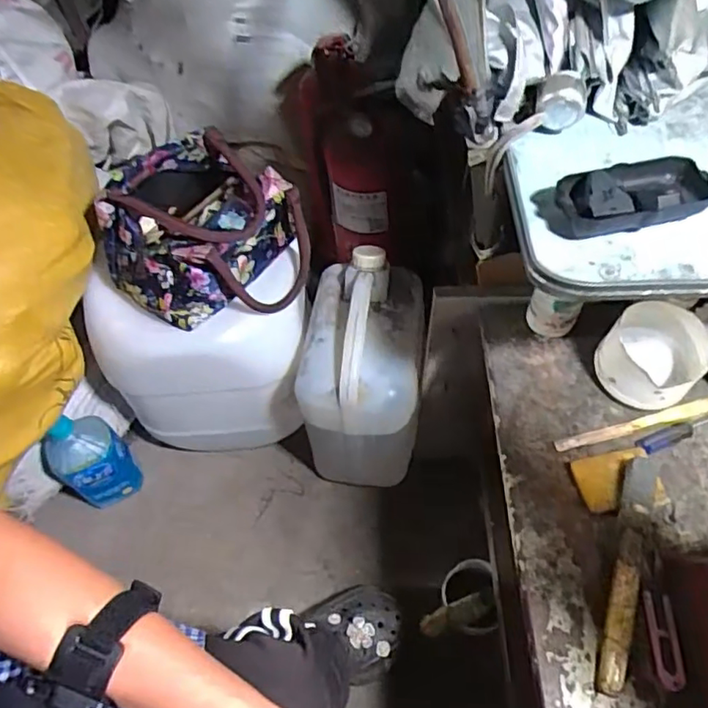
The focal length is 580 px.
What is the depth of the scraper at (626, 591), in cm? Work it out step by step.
Endpoints: (644, 457), (609, 695)
Real size ~ 19.7 cm
Size in pixels = sqrt((644 - 609)**2 + (695 - 457)**2) = 241 px
Distance = focal length * real size / size in pixels = 580 * 19.7 / 241 = 47.4 cm
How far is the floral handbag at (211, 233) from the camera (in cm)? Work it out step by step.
Endpoints: (98, 229), (307, 230)
Real size ~ 26.3 cm
Size in pixels = sqrt((307 - 98)**2 + (230 - 229)**2) = 209 px
Distance = focal length * real size / size in pixels = 580 * 26.3 / 209 = 73.0 cm
